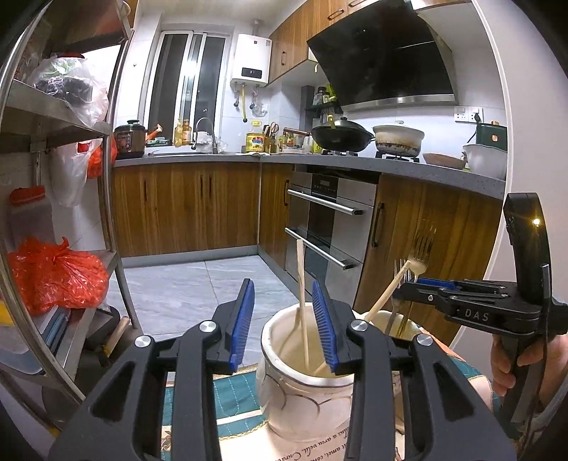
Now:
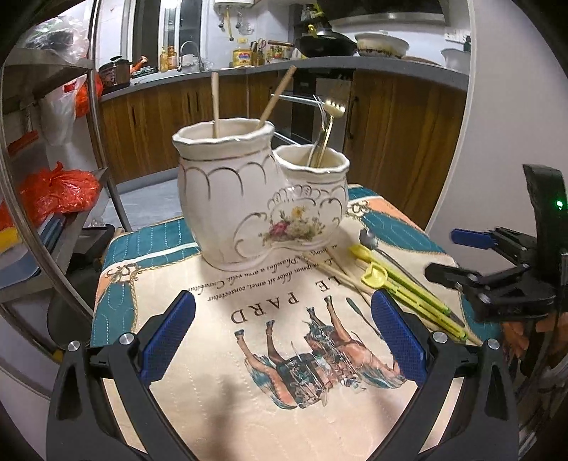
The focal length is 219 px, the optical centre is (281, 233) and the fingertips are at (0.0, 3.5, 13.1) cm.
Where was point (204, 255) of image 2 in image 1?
[274, 429]
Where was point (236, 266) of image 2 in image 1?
[311, 438]
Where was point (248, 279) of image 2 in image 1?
[324, 447]
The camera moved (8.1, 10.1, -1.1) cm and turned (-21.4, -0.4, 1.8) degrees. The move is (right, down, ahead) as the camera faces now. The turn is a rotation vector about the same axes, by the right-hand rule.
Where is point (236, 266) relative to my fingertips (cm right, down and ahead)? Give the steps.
Match in image 1: (311, 438)
Lens distortion: too large to triangulate
Depth by eye ≈ 21.2 cm
Right of the camera = (x − centre x) × depth / focal length = (236 − 281) × 21.2 / 219 = -4.4 cm
Down from the camera = (y − centre y) × depth / focal length = (266 − 233) × 21.2 / 219 = 3.2 cm
Offset = (right, down, depth) − fingertips = (-4.4, 3.2, 21.2) − (0.0, 3.5, 13.1) = (-4.4, -0.3, 8.1) cm
Would the fingertips close on that exact spot? no
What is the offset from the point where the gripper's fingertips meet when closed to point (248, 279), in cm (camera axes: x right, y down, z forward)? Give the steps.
Match in image 1: (324, 447)
Lens distortion: too large to triangulate
Depth by eye ≈ 20.8 cm
Right of the camera = (x − centre x) × depth / focal length = (248 − 281) × 20.8 / 219 = -3.1 cm
Down from the camera = (y − centre y) × depth / focal length = (279 − 233) × 20.8 / 219 = 4.4 cm
Offset = (right, down, depth) − fingertips = (-3.1, 4.4, 20.8) − (0.0, 3.5, 13.1) = (-3.1, 0.9, 7.7) cm
Would the fingertips close on that exact spot? no
